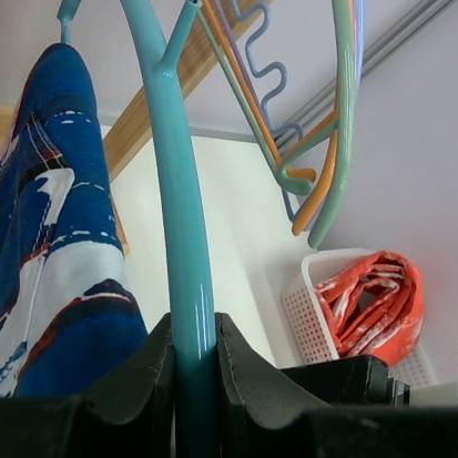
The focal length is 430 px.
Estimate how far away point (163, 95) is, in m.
0.132
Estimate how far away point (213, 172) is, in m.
0.862
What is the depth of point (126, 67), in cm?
68.0
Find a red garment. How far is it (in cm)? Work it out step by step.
Location: (382, 329)
Edge pixels: (330, 328), (422, 295)
Size in the image = √((422 − 330)² + (328 − 295)²) = 98 px
Real size ≈ 14.9 cm
Distance from the camera = focal length × real size / size in the image = 430 × 14.9 / 98 = 65.4 cm
